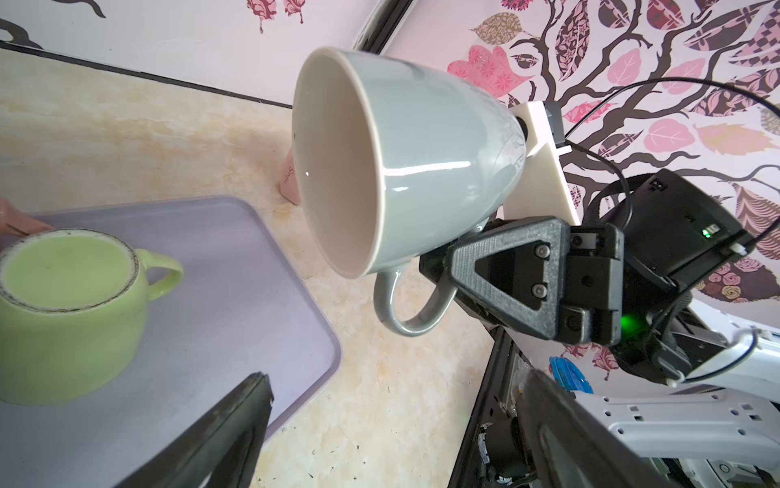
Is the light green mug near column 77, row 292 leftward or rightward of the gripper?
Left.

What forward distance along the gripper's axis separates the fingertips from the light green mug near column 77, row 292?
6.3 centimetres.

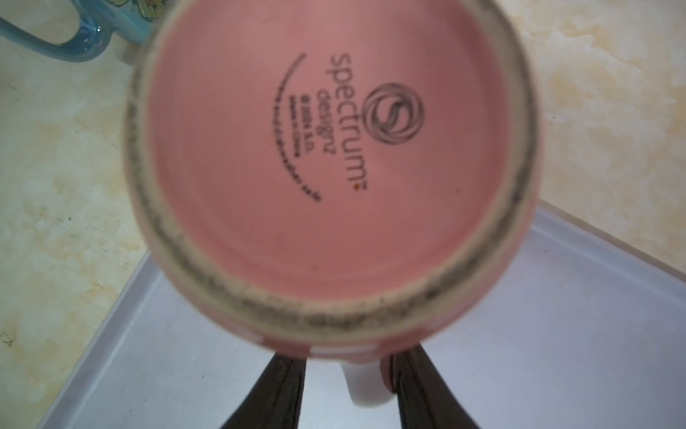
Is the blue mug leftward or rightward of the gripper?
Left.

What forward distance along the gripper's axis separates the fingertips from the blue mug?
11.9 centimetres.

